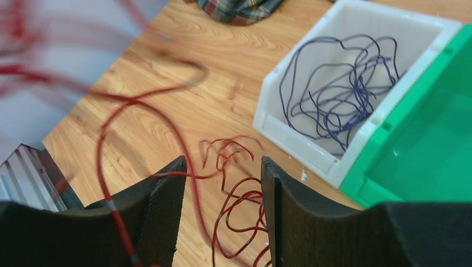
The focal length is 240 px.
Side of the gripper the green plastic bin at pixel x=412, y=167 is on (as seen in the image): right
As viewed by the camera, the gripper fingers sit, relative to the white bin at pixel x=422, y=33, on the left.
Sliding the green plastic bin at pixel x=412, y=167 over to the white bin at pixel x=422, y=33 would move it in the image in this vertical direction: up.
